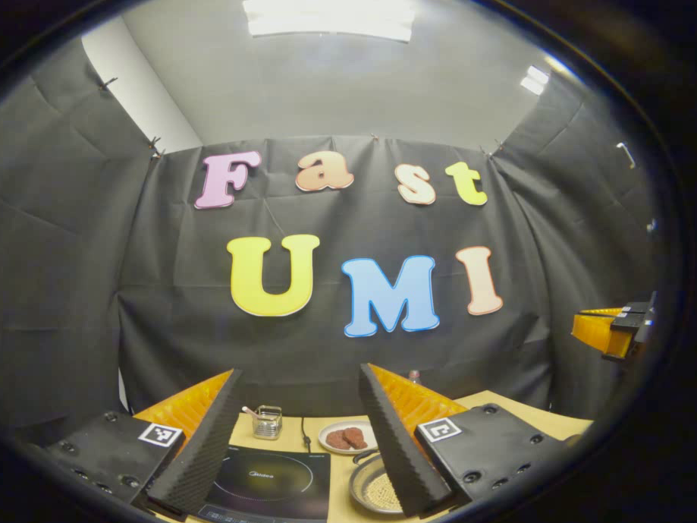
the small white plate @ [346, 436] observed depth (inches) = 20.8
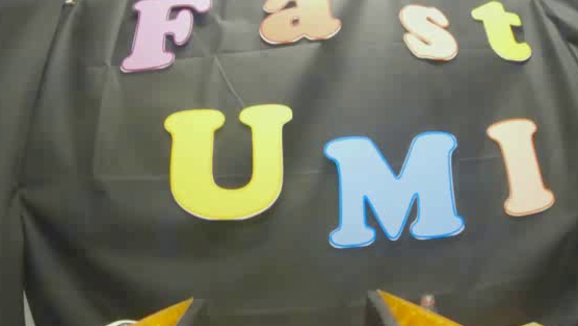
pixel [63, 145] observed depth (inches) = 33.3
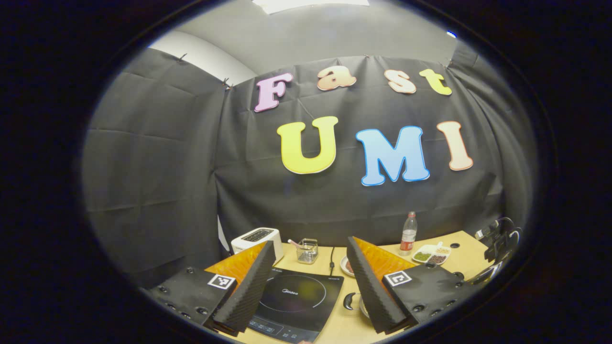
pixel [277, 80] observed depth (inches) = 36.5
